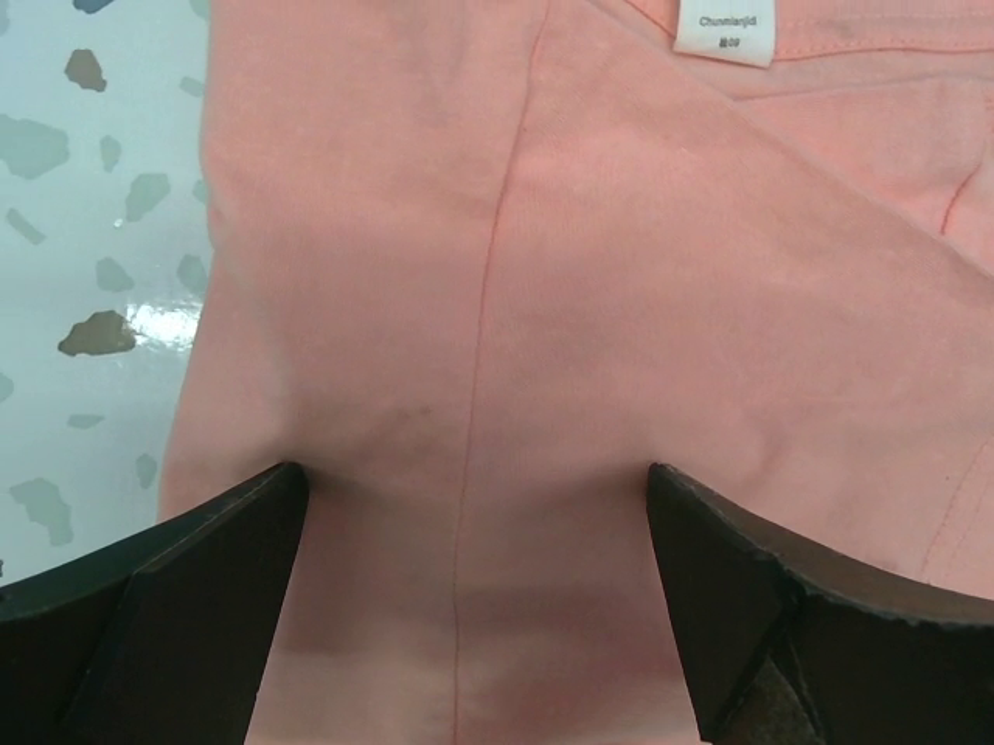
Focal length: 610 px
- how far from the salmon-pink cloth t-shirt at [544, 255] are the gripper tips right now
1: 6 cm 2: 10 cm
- 1
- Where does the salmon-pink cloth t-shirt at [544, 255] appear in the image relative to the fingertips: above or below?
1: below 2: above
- 2
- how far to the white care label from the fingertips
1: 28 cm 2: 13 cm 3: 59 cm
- 2
